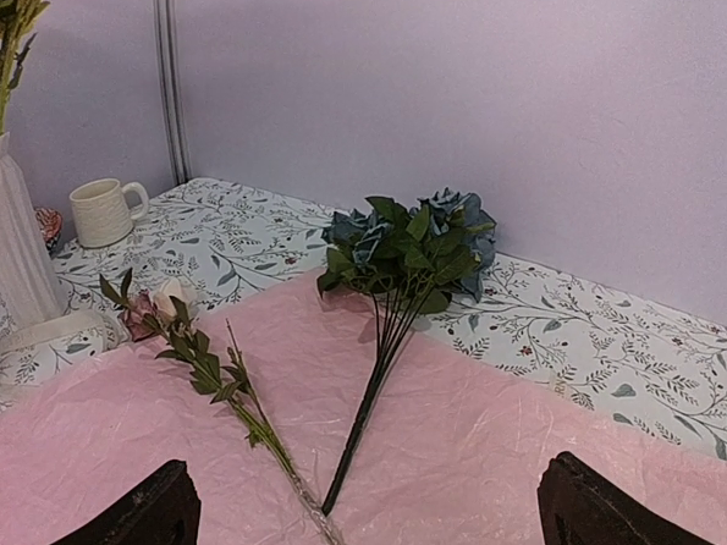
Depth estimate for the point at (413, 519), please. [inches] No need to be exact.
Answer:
Close to 10in.
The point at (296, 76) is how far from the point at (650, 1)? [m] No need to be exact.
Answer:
Looks like 0.52m.
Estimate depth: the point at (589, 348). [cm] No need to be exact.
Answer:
It's roughly 41cm from the lens.
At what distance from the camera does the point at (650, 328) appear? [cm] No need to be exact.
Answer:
The depth is 44cm.
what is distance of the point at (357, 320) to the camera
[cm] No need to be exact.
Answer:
Close to 45cm.
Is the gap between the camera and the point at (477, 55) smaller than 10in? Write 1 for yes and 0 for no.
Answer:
0
